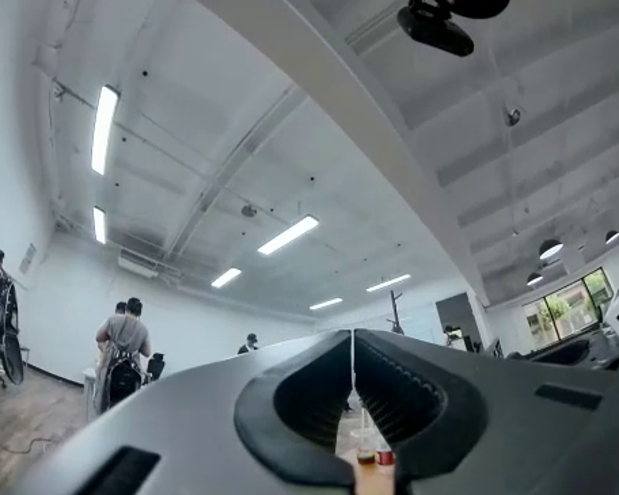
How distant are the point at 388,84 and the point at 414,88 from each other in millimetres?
333

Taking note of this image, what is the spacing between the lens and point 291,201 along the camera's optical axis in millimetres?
3551

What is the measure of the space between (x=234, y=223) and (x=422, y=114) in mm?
3732

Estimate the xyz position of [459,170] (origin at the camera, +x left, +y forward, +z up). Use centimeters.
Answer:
(-249.6, 273.3, 131.6)

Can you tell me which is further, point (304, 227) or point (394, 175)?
point (304, 227)

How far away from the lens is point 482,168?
8.517 feet

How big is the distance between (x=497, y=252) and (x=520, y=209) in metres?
1.851

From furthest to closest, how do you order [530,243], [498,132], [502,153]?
1. [530,243]
2. [502,153]
3. [498,132]

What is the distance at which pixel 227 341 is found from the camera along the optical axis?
18.586ft

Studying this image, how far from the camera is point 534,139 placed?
6.118 ft

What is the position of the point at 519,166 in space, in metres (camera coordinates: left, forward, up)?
(-3.770, 2.372, 1.485)

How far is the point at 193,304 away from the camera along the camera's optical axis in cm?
542.4

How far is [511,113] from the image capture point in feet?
3.867

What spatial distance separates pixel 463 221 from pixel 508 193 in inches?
46.90

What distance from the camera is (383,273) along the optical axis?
5834 mm

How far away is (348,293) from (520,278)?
240.83 inches

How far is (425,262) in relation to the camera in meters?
5.350

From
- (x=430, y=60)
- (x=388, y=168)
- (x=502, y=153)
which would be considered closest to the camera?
(x=388, y=168)

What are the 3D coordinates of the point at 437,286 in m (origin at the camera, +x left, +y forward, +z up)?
(-3.563, 5.034, -1.181)

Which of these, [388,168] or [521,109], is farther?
[521,109]

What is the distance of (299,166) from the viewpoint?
9.528ft

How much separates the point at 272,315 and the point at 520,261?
8.838 metres

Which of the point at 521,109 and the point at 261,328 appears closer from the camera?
the point at 521,109
